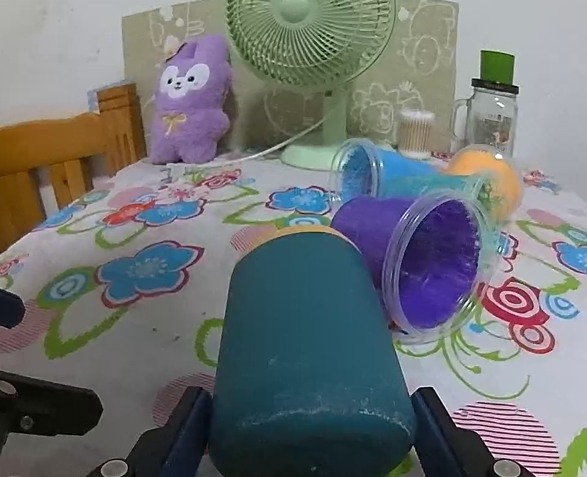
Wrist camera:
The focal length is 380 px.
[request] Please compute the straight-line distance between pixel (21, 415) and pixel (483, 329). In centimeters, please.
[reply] 21.9
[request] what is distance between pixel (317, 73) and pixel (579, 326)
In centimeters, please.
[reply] 38.3
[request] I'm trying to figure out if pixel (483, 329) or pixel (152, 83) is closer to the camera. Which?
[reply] pixel (483, 329)
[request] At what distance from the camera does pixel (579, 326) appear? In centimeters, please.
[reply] 18.5
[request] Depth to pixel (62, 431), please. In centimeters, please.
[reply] 10.0
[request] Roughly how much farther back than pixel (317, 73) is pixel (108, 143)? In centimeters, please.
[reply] 21.0
